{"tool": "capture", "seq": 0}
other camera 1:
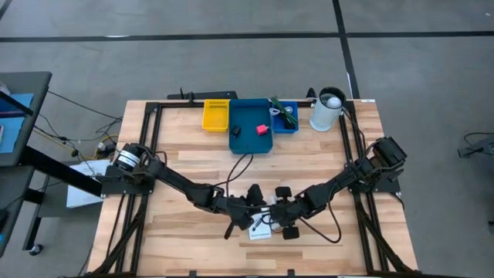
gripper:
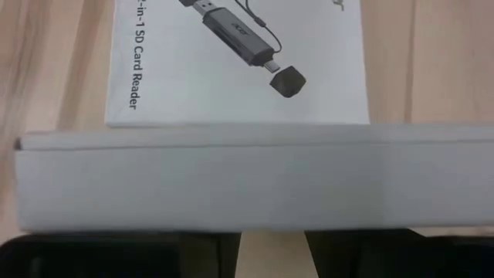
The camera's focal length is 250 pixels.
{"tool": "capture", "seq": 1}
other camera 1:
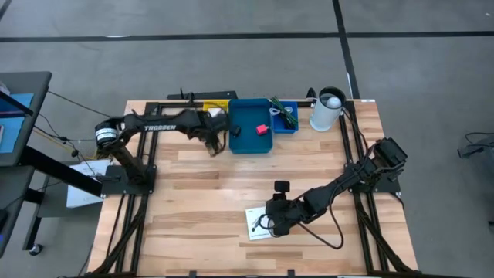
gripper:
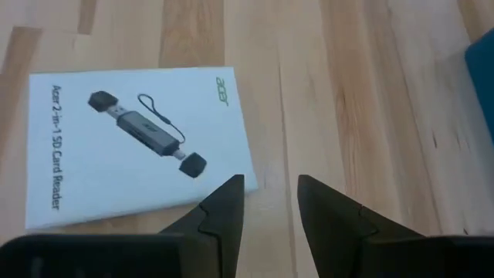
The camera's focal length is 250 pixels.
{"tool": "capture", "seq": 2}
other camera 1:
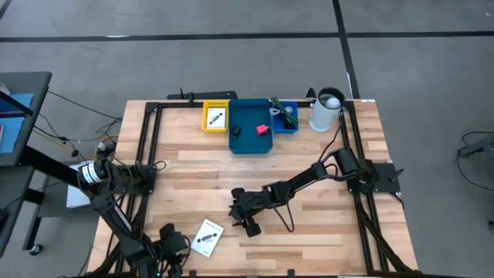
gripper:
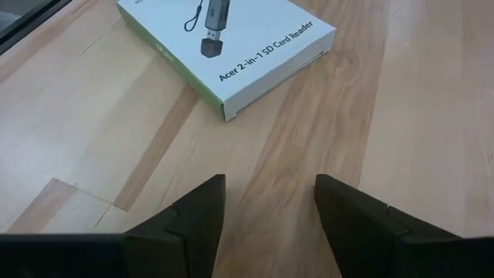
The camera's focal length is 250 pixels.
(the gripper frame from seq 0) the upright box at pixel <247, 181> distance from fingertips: 62 mm
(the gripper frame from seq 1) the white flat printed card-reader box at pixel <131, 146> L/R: Left
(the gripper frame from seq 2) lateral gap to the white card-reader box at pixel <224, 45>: Left 23 mm
